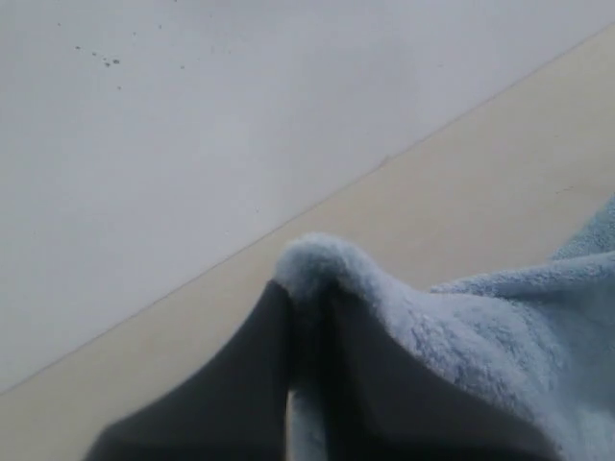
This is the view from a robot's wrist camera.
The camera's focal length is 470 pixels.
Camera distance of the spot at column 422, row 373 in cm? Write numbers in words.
seven centimetres
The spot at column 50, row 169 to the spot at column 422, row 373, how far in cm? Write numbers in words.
fifty-six centimetres
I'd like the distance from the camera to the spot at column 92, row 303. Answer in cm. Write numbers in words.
sixty-five centimetres
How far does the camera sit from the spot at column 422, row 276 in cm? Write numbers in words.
fifty-eight centimetres
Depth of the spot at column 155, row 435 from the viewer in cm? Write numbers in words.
five centimetres
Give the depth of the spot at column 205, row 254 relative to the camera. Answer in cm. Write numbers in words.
seventy centimetres
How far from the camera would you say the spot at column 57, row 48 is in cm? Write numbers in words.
forty-nine centimetres
